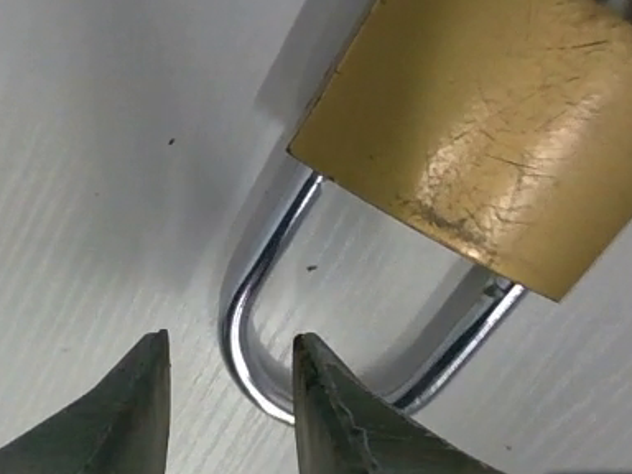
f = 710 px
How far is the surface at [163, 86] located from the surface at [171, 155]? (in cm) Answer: 1.5
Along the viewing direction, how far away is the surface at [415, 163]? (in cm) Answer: 13.4
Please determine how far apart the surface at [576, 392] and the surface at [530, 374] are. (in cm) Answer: 1.3
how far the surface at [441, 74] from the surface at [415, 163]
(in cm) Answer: 1.6
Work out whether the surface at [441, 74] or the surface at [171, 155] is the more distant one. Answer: surface at [171, 155]
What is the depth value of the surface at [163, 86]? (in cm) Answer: 14.7
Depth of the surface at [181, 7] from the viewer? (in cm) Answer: 14.1
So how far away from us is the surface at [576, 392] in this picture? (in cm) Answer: 17.8
